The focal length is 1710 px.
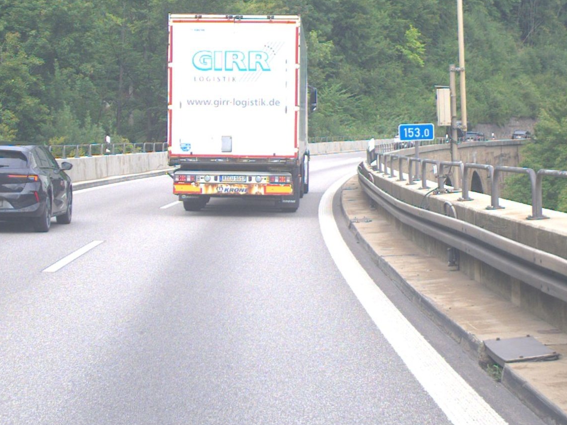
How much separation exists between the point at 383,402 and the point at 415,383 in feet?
2.96

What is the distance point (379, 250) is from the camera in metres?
23.2

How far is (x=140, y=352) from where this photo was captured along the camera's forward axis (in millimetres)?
12285

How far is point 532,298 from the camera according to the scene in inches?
548

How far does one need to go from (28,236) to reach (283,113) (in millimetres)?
8244

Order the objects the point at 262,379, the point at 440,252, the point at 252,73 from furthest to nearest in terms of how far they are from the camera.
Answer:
the point at 252,73 > the point at 440,252 > the point at 262,379

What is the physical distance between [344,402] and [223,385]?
0.90 metres

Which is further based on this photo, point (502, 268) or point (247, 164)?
point (247, 164)

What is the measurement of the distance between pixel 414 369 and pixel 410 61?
15.9 meters

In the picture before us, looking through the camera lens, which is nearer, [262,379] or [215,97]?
[262,379]

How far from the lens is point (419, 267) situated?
18567 millimetres

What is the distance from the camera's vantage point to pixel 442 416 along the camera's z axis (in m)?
9.47

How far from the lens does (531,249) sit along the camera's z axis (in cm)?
1286

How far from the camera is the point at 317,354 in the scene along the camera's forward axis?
1218cm

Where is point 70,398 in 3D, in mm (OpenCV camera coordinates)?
(-1248, 1083, 9997)

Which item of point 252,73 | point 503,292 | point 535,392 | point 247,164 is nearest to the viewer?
point 535,392

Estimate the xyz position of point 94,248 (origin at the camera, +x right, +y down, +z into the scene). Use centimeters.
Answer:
(-255, 48, 2298)

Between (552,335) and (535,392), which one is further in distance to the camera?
(552,335)

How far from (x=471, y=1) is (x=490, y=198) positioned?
310cm

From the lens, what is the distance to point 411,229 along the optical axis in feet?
85.1

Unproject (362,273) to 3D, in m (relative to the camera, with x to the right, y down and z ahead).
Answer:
(0.89, 0.68, 19.41)

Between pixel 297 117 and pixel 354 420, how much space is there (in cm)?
2289

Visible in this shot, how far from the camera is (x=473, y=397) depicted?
10.3 metres
